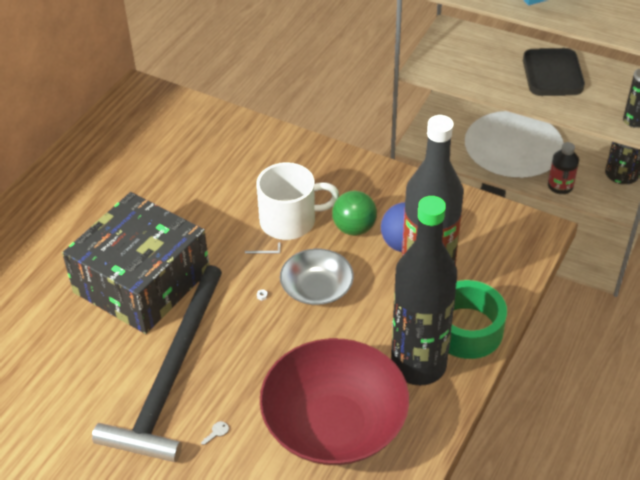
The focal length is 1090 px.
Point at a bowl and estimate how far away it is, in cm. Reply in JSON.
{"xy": [334, 401], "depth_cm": 142.3}
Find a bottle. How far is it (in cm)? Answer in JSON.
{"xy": [424, 300], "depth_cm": 131.3}
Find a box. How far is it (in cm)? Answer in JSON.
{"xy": [137, 261], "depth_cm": 148.2}
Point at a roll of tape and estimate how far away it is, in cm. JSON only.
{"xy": [487, 306], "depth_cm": 150.5}
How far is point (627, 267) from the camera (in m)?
2.795
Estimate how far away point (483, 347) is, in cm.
145.6
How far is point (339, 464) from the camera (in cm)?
131.0
